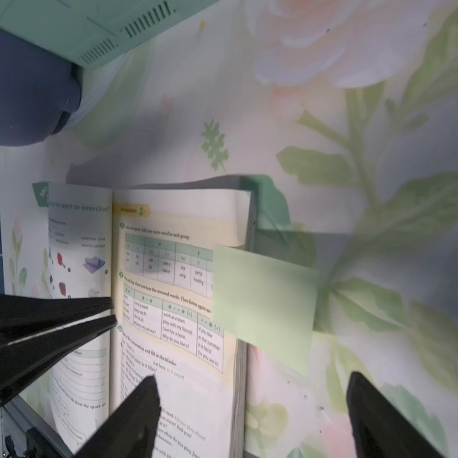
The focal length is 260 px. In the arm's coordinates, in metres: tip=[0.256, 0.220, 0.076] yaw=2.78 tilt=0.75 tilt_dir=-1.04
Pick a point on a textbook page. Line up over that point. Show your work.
Textbook page: at (170, 226)
Going straight down, the gripper lands at: (307, 331)
Error right in the image ≈ -0.113 m
Error up in the image ≈ 0.053 m
Image right, in the arm's axes = (cos(yaw), sin(yaw)) = (cos(2.78), sin(2.78)) = (-0.935, 0.354)
Image up, in the arm's axes = (-sin(yaw), cos(yaw)) = (-0.354, -0.935)
Move = error right × image right + error up × image up = -0.113 × (-0.935, 0.354) + 0.053 × (-0.354, -0.935) = (0.087, -0.090) m
Target = tip + move = (0.256, 0.220) + (0.087, -0.090) = (0.343, 0.130) m
Distance to move = √(0.087² + (-0.090)²) = 0.125 m
Lined up before the move (within 0.02 m)? 0.125 ≥ 0.02, so no
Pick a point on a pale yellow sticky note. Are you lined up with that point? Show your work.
Pale yellow sticky note: at (263, 298)
Going straight down, the gripper lands at: (307, 331)
Error right in the image ≈ -0.026 m
Error up in the image ≈ 0.014 m
Image right, in the arm's axes = (cos(yaw), sin(yaw)) = (cos(2.78), sin(2.78)) = (-0.935, 0.354)
Image up, in the arm's axes = (-sin(yaw), cos(yaw)) = (-0.354, -0.935)
Move = error right × image right + error up × image up = -0.026 × (-0.935, 0.354) + 0.014 × (-0.354, -0.935) = (0.019, -0.022) m
Target = tip + move = (0.256, 0.220) + (0.019, -0.022) = (0.275, 0.198) m
Distance to move = √(0.019² + (-0.022)²) = 0.029 m
Lined up (within 0.02 m)? 0.029 ≥ 0.02, so no
